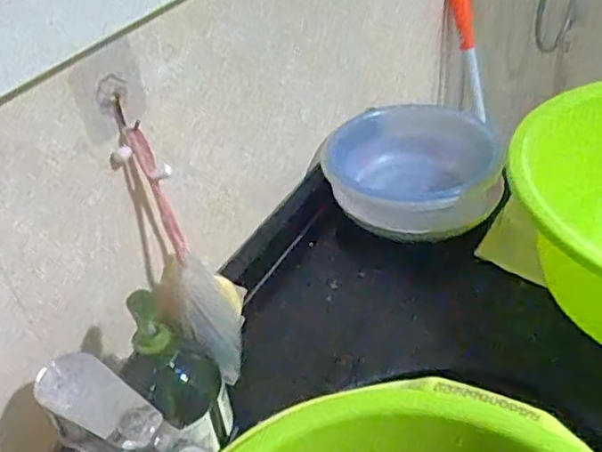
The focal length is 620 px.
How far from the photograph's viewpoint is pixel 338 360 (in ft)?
2.100

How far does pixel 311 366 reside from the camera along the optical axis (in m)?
0.643

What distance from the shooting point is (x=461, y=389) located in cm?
53.6

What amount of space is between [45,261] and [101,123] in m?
0.106

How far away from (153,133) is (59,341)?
176 millimetres

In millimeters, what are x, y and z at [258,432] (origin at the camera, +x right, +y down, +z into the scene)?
(-36, 176, 531)

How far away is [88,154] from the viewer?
448 millimetres

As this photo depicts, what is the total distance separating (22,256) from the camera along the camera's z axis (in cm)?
41.9

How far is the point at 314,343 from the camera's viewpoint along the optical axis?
2.123ft

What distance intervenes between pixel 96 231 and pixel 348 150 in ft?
1.249

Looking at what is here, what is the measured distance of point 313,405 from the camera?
538mm

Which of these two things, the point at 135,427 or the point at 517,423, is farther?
the point at 517,423

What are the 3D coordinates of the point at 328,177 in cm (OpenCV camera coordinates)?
(3.1, -5.5, 71.2)

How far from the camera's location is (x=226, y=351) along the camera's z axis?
0.529 m

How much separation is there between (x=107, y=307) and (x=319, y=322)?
0.753 feet

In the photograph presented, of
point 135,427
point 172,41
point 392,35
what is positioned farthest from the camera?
point 392,35

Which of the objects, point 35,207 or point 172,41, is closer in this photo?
point 35,207

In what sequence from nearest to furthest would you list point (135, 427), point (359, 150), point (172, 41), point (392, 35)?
point (135, 427) → point (172, 41) → point (359, 150) → point (392, 35)

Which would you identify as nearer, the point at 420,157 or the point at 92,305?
the point at 92,305

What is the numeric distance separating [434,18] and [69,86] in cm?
77.3

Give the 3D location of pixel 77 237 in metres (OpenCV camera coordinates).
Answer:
(-0.165, 0.008, 0.462)

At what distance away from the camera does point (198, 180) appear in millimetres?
570

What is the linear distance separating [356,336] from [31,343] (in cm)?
32.0
